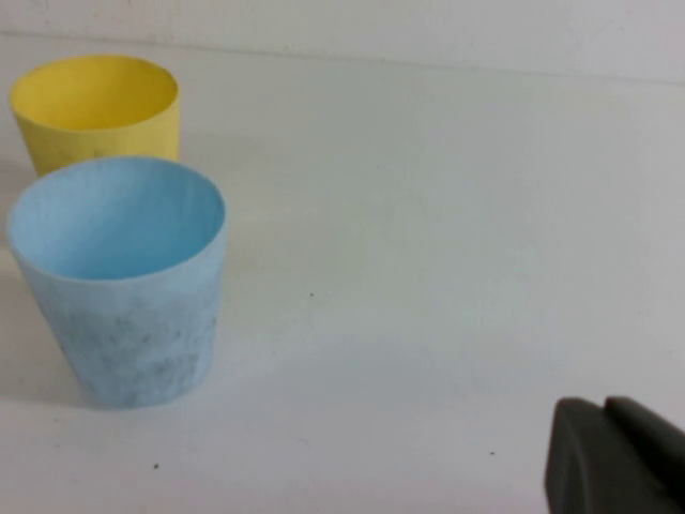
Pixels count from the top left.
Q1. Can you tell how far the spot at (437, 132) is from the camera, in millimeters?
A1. Approximately 474 millimeters.

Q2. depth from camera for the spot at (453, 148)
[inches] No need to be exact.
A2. Approximately 18 inches.

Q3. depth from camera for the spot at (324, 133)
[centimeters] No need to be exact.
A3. Approximately 46 centimeters.

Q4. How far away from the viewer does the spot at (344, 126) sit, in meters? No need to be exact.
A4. Approximately 0.47 meters.

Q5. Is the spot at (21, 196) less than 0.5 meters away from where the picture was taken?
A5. Yes.

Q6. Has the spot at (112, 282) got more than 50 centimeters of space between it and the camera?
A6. No.

